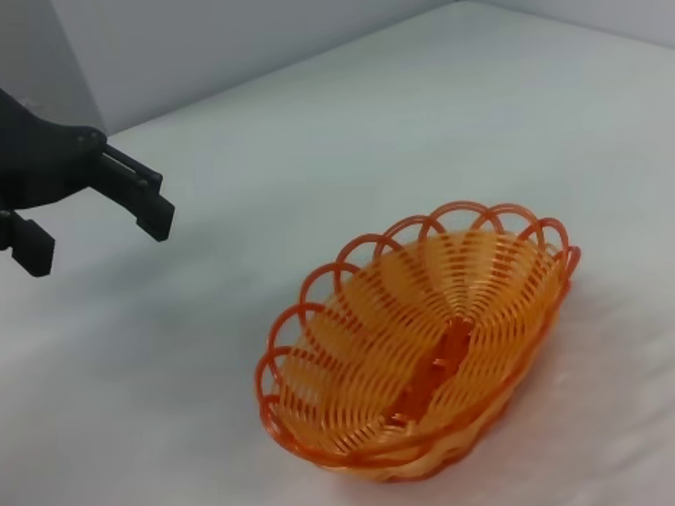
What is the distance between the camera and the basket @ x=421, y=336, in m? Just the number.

0.44

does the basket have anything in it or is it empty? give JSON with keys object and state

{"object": "basket", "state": "empty"}

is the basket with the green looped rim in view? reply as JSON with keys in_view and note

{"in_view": false, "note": "there is a basket, but its looped rim is orange-red, not green"}

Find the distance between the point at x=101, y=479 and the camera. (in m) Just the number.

0.42

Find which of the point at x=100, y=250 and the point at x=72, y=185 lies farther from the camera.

point at x=100, y=250

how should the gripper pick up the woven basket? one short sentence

Pinch one side wall gently and lift slowly so the weave doesn't bend.

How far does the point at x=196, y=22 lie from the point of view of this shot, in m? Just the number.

0.86

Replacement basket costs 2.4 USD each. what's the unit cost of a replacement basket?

2.4 USD each

